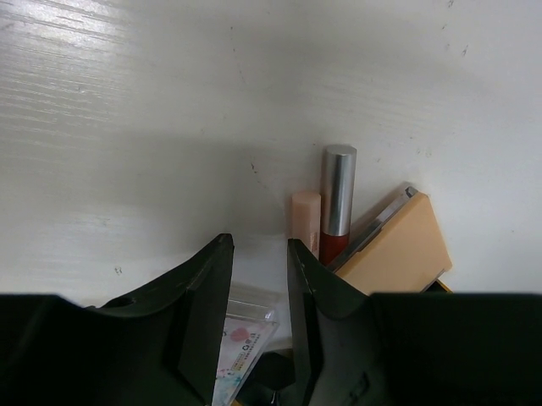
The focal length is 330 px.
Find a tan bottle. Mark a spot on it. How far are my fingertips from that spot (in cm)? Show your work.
Where the fingertips would meet: at (257, 243), depth ≈ 14.9 cm
Tan bottle: at (306, 202), depth ≈ 14.6 cm
Forward = object depth − fingertip depth = 14.6 − 14.9 = -0.3 cm
Right of the fingertips ≈ 2.1 cm
Down from the fingertips ≈ -1.8 cm
Total distance = √(forward² + right² + down²) = √((-0.3)² + 2.1² + (-1.8)²) = 2.8 cm
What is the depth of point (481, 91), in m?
0.16
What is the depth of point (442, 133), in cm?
16.1
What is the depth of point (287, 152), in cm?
14.2
